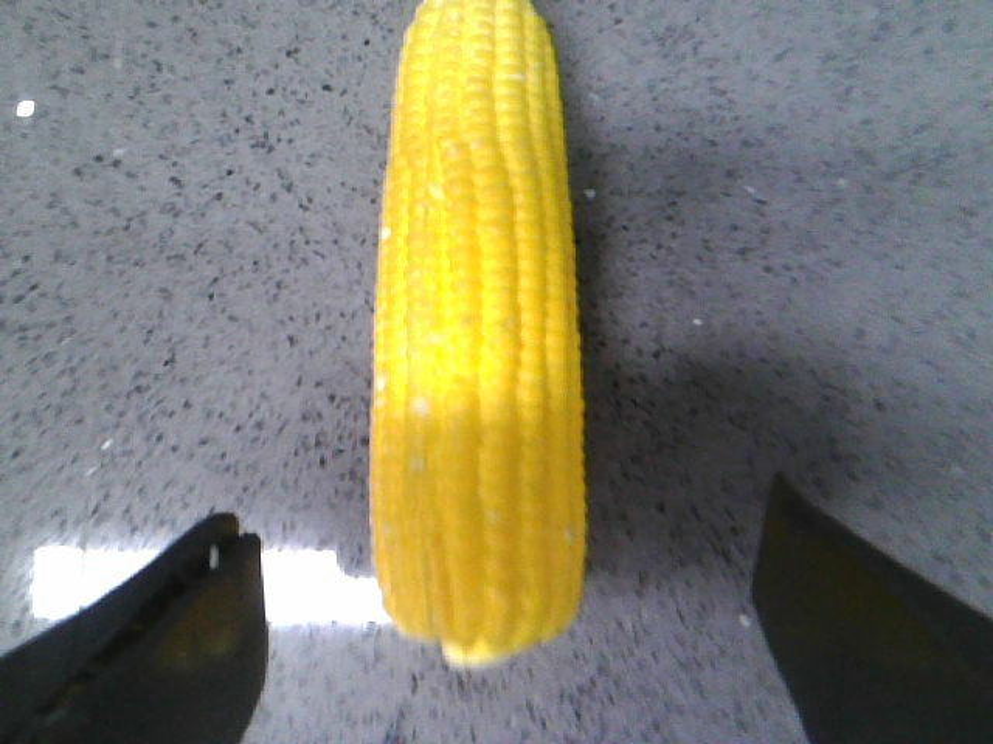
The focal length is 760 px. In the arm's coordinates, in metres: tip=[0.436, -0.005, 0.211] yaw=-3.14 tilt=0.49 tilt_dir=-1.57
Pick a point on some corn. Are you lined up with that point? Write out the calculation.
Corn: pixel (477, 496)
Spot straight below the gripper: (510, 531)
Error right in the image ≈ -0.007 m
Error up in the image ≈ 0.008 m
Image right, in the arm's axes = (cos(yaw), sin(yaw)) = (cos(-3.14), sin(-3.14)) = (-1.000, -0.002)
Image up, in the arm's axes = (-sin(yaw), cos(yaw)) = (0.002, -1.000)
Move = error right · image right + error up · image up = -0.007 · (-1.000, -0.002) + 0.008 · (0.002, -1.000) = (0.007, -0.008) m
Goal = tip + move = (0.436, -0.005) + (0.007, -0.008) = (0.443, -0.013) m
Length of the move = √(0.007² + (-0.008)²) = 0.011 m
Lined up (within 0.02 m)? 0.011 < 0.02, so yes
